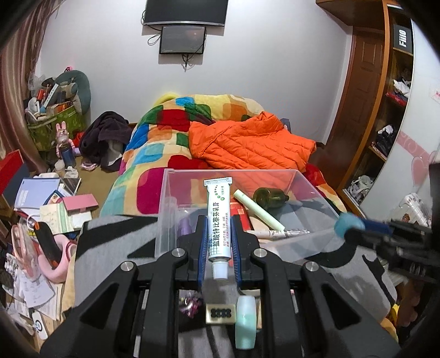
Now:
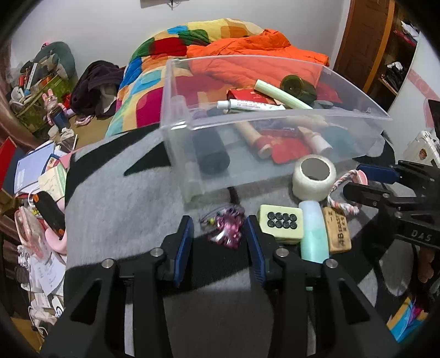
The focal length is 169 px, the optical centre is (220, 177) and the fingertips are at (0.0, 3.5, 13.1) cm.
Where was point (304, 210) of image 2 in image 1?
[241, 304]
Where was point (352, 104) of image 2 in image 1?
[318, 207]
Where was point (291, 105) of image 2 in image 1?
[258, 215]
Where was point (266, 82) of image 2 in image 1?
[243, 191]
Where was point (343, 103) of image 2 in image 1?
[312, 202]
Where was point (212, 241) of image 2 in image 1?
[180, 310]
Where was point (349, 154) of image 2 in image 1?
[303, 254]
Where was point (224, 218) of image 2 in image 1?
[190, 299]
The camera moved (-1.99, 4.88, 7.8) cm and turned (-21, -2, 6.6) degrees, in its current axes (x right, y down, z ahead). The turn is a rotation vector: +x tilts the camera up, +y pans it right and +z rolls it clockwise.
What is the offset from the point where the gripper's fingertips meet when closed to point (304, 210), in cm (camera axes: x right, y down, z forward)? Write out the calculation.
In image 1: (241, 304)
Lens distortion: noticeable, but triangulation still works here
With the camera's turn undone = (241, 304) rotated by (21, 2, -6.6) degrees = (252, 223)
Parallax in x = 252 - 304 = -52 px
Pixels from centre = 252 - 220 = 32 px
Depth = (focal length · move right - pixels from centre · move ahead) / parallax = (169 · (-1.99) - 32 · 7.8) / (-52) = (-336.31 - 249.6) / (-52) = -585.91 / (-52) = 11.3 cm
Right of the camera ≈ 6.3 cm
Down from the camera ≈ 2.4 cm
Offset = (right, down, depth) - fingertips = (6.3, 2.4, 11.3) - (0.0, 3.5, 13.1) = (6.3, -1.1, -1.8) cm
Between the fingers? no
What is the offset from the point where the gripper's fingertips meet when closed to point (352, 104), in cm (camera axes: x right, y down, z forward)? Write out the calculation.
In image 1: (318, 207)
Lens distortion: too large to triangulate
Estimated depth ≈ 17.7 cm
Right of the camera ≈ 19.7 cm
Down from the camera ≈ -10.9 cm
Offset = (right, down, depth) - fingertips = (19.7, -10.9, 17.7) - (0.0, 3.5, 13.1) = (19.7, -14.4, 4.6) cm
Between the fingers? no
